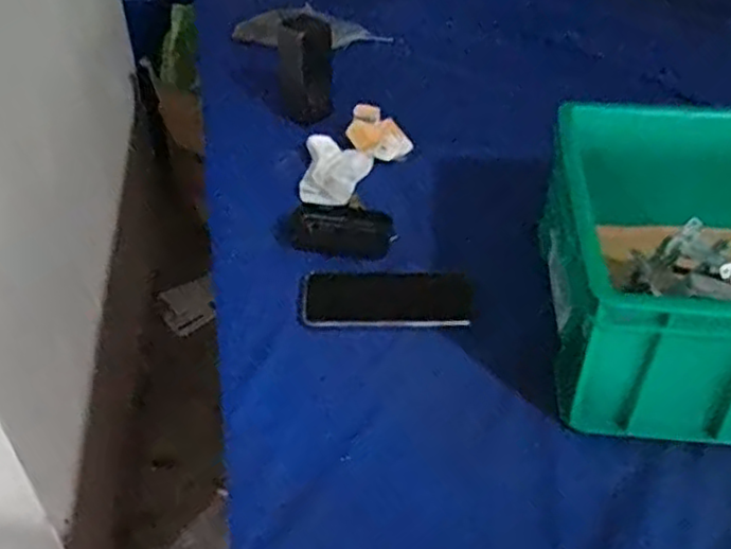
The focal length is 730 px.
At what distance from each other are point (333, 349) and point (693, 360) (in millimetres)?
298

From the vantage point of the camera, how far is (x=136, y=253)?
166.7cm

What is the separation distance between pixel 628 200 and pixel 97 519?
1.052 m

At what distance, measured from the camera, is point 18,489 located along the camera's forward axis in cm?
98.3

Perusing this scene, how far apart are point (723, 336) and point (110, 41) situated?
1.399m

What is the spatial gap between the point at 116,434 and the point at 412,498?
101.5 centimetres

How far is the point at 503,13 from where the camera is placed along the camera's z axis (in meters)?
1.336

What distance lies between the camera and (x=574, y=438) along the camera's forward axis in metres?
0.595

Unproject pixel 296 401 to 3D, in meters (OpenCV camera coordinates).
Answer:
(-0.060, 0.109, 0.625)

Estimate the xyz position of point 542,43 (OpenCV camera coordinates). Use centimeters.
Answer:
(30.3, -39.4, 127.8)

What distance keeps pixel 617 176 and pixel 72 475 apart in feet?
2.830

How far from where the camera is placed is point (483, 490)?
1.846 ft

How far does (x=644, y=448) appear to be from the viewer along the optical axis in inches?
23.18

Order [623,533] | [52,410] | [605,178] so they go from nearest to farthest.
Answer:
1. [623,533]
2. [605,178]
3. [52,410]

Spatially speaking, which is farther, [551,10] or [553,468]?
[551,10]

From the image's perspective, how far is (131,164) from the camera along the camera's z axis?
165.8 cm

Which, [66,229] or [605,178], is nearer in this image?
[605,178]

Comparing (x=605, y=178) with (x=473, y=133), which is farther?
(x=473, y=133)

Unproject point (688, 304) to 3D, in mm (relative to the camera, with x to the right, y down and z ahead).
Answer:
(223, 21, 518)

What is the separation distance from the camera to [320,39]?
93.9 cm

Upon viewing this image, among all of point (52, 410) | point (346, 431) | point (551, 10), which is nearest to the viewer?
point (346, 431)

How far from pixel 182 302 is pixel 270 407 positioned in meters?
1.099

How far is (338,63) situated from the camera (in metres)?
1.112
